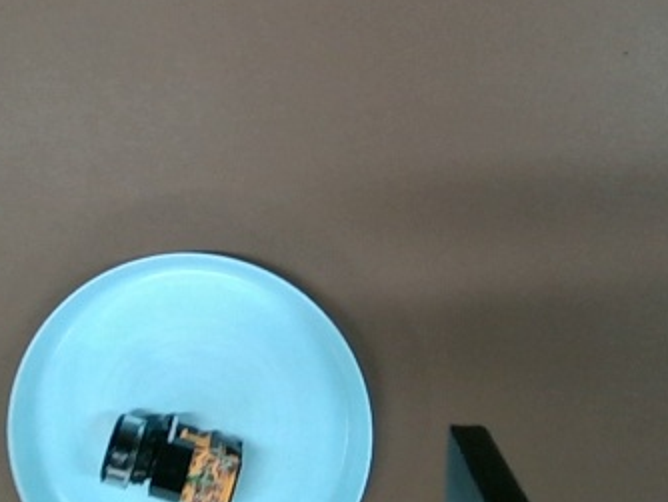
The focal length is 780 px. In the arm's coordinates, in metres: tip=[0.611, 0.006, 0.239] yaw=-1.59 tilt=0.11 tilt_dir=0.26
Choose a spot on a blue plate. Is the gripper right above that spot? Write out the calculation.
Blue plate: at (201, 337)
Going straight down, the gripper lands at: (261, 303)
Error right in the image ≈ -0.032 m
Error up in the image ≈ -0.019 m
Image right, in the arm's axes = (cos(yaw), sin(yaw)) = (cos(-1.59), sin(-1.59)) = (-0.019, -1.000)
Image up, in the arm's axes = (-sin(yaw), cos(yaw)) = (1.000, -0.019)
Move = error right × image right + error up × image up = -0.032 × (-0.019, -1.000) + (-0.019) × (1.000, -0.019) = (-0.018, 0.032) m
Target = tip + move = (0.611, 0.006) + (-0.018, 0.032) = (0.593, 0.038) m
Distance to move = √((-0.018)² + 0.032²) = 0.037 m
Lined up (within 0.02 m)? 0.037 ≥ 0.02, so no
